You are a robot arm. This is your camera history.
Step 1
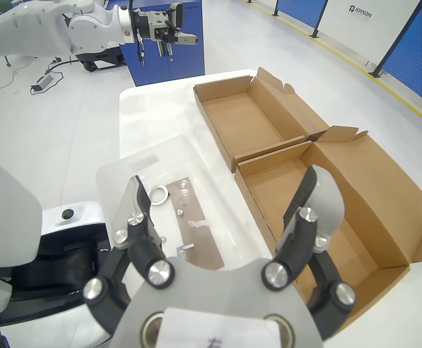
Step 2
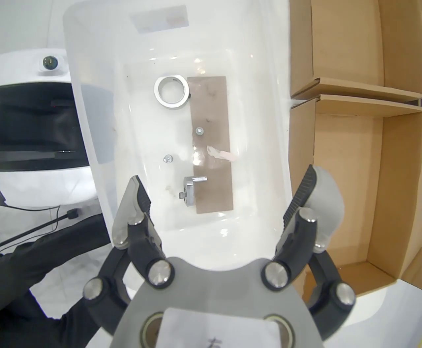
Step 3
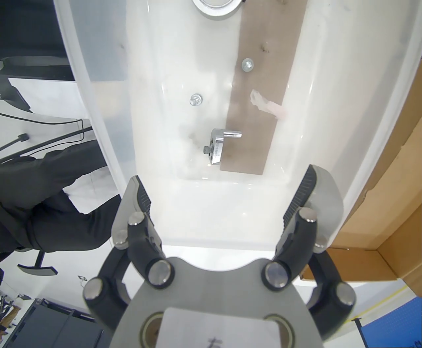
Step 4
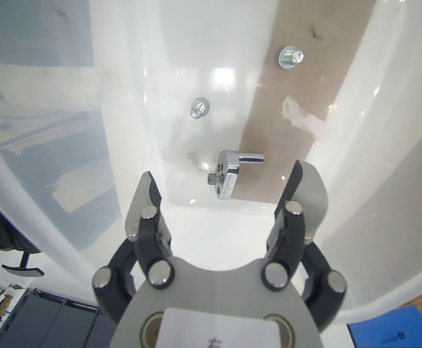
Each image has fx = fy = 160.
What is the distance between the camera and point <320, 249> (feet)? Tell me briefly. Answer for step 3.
The depth of point <320, 249> is 0.3 ft.
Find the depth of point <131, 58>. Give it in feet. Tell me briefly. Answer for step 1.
Point <131, 58> appears at a camera distance of 3.5 ft.
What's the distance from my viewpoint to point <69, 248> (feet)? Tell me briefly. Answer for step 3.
The depth of point <69, 248> is 2.3 ft.
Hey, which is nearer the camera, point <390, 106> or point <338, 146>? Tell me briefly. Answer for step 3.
Checking point <390, 106> against point <338, 146>, the one with less depth is point <390, 106>.
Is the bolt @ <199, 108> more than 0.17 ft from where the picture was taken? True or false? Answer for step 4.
true
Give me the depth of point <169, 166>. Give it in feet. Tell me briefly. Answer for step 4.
Point <169, 166> is at a depth of 0.5 ft.
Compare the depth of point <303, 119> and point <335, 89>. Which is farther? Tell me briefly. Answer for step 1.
Of point <303, 119> and point <335, 89>, the one farther from the camera is point <335, 89>.
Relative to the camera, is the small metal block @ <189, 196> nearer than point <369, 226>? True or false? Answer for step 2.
true
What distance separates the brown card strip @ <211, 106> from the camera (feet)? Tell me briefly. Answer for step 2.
The brown card strip @ <211, 106> sits 0.8 ft from the camera.
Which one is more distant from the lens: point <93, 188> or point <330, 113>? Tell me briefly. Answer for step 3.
As for point <93, 188> and point <330, 113>, the farther away is point <93, 188>.
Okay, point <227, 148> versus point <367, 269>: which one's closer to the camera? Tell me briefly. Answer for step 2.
Depth-wise, of point <227, 148> and point <367, 269>, the nearer is point <227, 148>.
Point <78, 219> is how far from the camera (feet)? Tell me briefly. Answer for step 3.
The range from the camera to point <78, 219> is 2.4 ft.
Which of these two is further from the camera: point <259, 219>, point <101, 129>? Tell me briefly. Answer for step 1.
Of point <259, 219> and point <101, 129>, the one with the larger depth is point <101, 129>.
